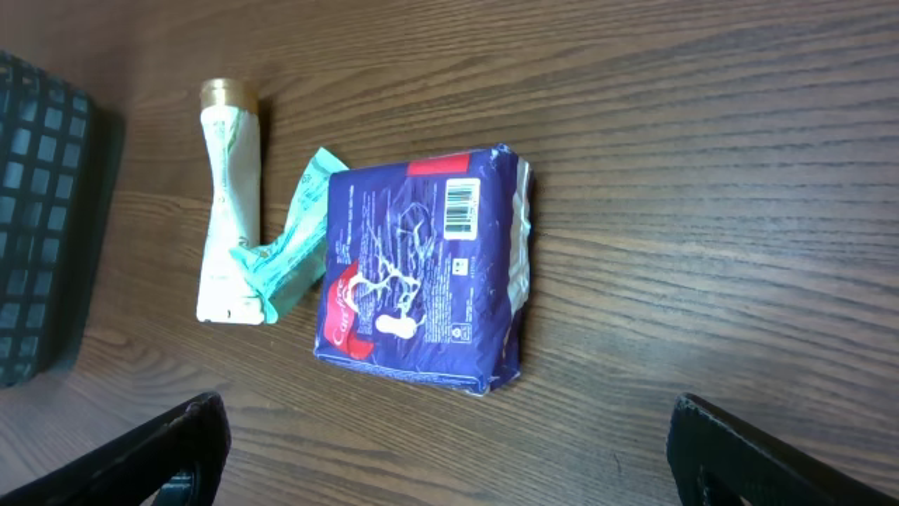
Query: Would a coin placed midway between the purple pack at 426,287 and the green packet at 283,266 be on the left of the green packet at 283,266 in the photo?
Result: no
Query: To push the white tube at 229,304 off the nearer of the photo's left and right edges, which side of it do I poke, right or left?
Result: right
Query: From the camera's view, which side of the purple pack at 426,287 faces away from the green packet at 283,266, right or left, so a sideways reach there won't hit the green packet at 283,266?
Result: right
Query: If a vertical line through the gripper splits the frame and I delete the piece lacking the white tube at 229,304, is it the right or left piece that gets deleted?
Result: right
